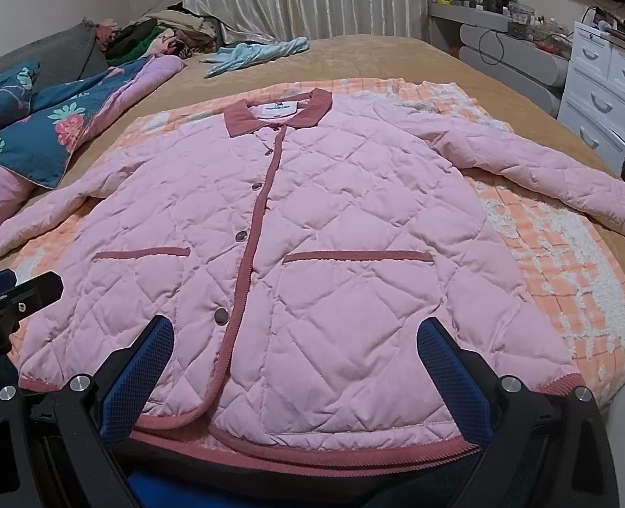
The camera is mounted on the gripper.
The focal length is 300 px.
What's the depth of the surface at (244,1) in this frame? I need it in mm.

1945

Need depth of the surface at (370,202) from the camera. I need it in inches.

13.4

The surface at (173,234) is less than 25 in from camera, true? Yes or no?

Yes.

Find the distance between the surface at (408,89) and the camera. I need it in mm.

654

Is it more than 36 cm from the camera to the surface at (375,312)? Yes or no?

No.

